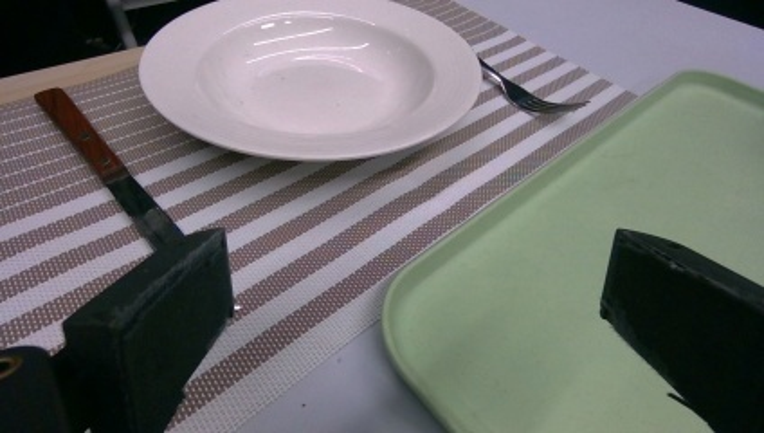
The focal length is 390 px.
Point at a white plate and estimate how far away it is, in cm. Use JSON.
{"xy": [301, 80], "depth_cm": 27.7}
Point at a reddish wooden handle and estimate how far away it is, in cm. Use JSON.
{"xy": [54, 101], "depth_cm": 23.5}
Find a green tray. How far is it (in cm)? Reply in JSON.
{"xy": [512, 361], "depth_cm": 16.3}
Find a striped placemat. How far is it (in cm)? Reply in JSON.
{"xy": [327, 222], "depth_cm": 20.4}
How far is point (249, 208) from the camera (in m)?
0.207
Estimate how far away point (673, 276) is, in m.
0.072
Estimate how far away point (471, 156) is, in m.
0.251
